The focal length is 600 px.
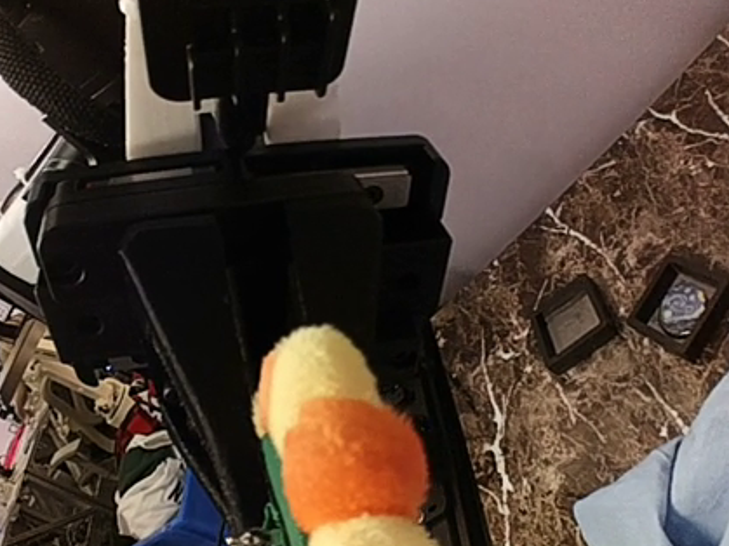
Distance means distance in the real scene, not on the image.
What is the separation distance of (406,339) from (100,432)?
2.887 m

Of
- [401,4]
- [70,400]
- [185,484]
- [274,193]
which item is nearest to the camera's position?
[274,193]

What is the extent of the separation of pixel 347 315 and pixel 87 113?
4.86 inches

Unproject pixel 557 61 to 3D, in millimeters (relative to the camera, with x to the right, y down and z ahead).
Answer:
(203, -220, 575)

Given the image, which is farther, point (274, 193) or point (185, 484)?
point (185, 484)

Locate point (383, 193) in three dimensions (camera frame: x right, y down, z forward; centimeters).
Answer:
(0.5, -1.9, 14.5)

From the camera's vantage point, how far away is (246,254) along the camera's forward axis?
0.390ft

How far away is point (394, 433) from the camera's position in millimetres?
60

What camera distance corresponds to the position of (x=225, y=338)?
101 mm

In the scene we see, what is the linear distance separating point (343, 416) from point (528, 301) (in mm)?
561

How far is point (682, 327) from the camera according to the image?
415 millimetres

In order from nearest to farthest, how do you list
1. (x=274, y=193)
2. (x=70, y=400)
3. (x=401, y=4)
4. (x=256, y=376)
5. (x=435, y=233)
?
(x=256, y=376) → (x=274, y=193) → (x=435, y=233) → (x=401, y=4) → (x=70, y=400)

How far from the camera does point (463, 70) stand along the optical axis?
0.579m

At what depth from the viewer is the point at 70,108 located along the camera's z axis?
0.565 feet

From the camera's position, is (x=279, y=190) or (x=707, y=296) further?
(x=707, y=296)

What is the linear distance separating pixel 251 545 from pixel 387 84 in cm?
55.6

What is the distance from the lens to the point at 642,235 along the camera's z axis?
51.3cm

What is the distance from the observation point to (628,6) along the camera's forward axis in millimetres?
541

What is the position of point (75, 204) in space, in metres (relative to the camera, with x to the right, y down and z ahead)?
(-0.061, -0.015, 0.115)

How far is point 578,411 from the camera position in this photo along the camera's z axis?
47.2 centimetres

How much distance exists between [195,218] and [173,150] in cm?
3.0

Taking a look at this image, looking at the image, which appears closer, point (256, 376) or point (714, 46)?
point (256, 376)

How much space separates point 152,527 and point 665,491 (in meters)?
0.694
